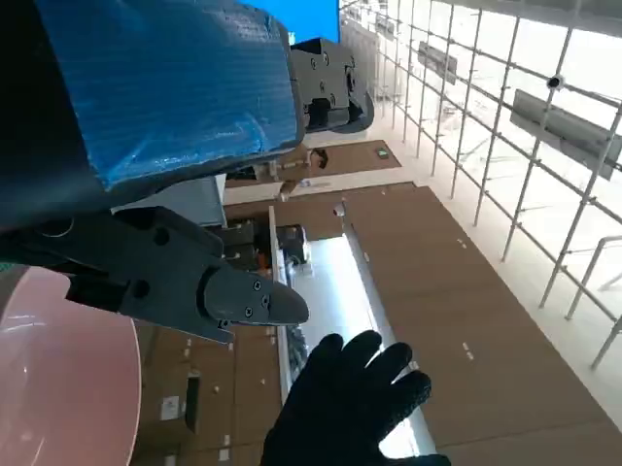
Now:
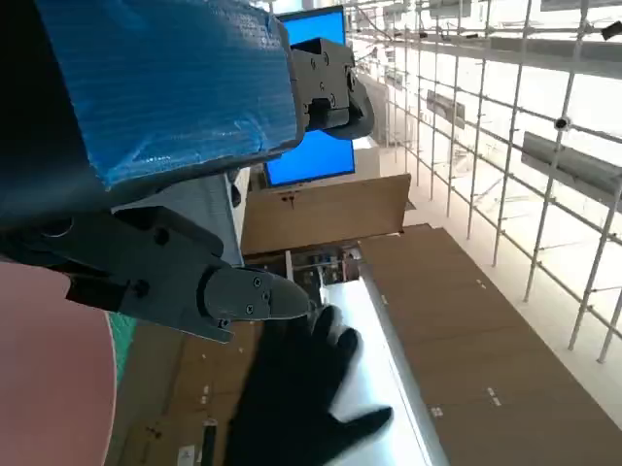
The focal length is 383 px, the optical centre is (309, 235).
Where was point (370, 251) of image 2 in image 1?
[355, 209]
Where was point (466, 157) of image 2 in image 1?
[454, 114]
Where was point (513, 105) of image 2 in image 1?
[507, 61]
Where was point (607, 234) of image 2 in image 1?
[588, 197]
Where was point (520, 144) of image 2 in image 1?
[510, 102]
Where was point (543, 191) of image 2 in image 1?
[529, 152]
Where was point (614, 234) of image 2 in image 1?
[594, 197]
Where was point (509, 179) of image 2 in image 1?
[497, 138]
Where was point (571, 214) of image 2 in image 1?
[555, 176]
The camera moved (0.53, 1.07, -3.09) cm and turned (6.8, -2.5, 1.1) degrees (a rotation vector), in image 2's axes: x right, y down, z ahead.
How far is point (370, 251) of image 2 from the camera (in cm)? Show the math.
Same point in image 1: (355, 209)
Lens distortion: small
Without the rotation = (355, 209) rotated by (-6.8, 2.5, -1.1) degrees = (372, 253)
Shift in x = 372 - 370 = 2 px, too small to triangulate
Estimated depth ≈ 328.4 cm
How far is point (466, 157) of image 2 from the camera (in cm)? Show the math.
Same point in image 1: (454, 114)
Lens distortion: small
Without the rotation = (454, 114) rotated by (-6.8, 2.5, -1.1) degrees = (467, 158)
Shift in x = 467 - 466 = 1 px, too small to triangulate
Estimated depth ≈ 409.5 cm
